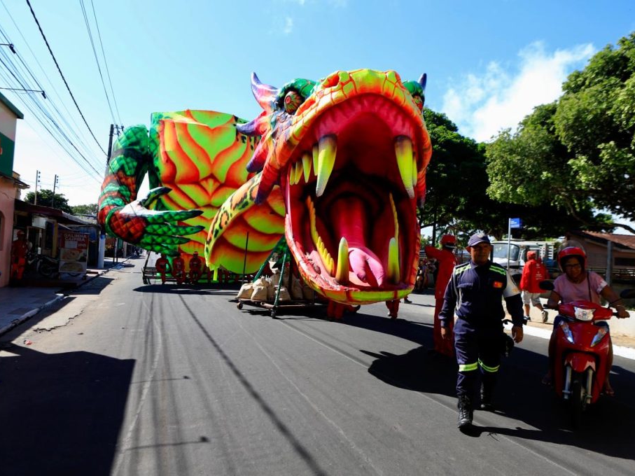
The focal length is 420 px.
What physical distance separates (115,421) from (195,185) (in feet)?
36.9

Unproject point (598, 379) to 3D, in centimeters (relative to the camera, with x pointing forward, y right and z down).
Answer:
(320, 213, 107)

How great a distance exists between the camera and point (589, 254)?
62.4ft

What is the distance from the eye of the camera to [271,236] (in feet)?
29.6

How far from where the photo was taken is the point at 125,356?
467cm

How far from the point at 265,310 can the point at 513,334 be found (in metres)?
5.70

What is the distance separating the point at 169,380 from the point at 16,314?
4.83 metres

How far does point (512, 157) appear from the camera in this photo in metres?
11.2

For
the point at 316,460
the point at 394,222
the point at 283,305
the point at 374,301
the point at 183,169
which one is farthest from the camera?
the point at 183,169

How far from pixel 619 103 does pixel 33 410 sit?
10329 millimetres

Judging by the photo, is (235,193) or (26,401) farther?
(235,193)

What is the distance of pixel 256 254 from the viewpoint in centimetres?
935

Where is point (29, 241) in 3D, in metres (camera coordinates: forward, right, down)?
(14.71, -10.00, 0.13)

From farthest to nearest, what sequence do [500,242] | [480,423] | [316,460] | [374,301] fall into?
[500,242] → [374,301] → [480,423] → [316,460]

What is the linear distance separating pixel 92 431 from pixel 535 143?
450 inches

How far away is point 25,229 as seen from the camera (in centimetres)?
1405

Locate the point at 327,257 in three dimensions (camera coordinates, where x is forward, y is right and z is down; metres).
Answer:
(4.20, 0.10, 0.20)

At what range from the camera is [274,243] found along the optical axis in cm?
935

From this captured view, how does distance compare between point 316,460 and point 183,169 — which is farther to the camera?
point 183,169

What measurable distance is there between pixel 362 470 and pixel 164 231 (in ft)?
35.1

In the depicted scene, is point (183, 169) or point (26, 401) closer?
point (26, 401)

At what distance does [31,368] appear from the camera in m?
4.23

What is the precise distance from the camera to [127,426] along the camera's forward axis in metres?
2.85
